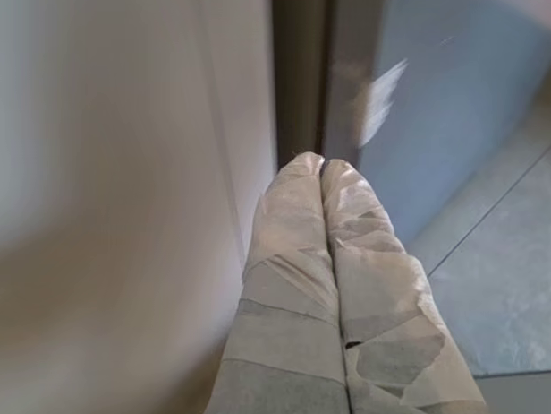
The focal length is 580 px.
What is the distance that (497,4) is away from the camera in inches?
22.74

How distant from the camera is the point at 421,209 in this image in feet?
3.240

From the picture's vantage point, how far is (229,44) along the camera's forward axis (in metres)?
0.425

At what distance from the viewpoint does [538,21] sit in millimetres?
750

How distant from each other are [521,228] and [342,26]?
84.1cm

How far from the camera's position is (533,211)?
3.837 ft

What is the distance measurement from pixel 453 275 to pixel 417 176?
374 mm

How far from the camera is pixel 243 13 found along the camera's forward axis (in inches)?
16.20

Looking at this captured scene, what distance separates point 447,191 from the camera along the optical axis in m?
1.061

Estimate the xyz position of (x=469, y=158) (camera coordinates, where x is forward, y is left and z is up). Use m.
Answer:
(1.016, -0.335, 0.085)

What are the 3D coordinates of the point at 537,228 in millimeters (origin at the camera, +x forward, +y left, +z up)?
(1154, -515, -41)

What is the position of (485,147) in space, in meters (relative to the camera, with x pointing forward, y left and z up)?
(1.073, -0.383, 0.110)

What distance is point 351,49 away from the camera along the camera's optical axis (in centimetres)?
46.5

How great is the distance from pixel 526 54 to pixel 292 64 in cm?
46.2

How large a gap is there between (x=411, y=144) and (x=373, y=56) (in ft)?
0.805

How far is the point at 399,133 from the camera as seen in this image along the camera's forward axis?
0.617 meters
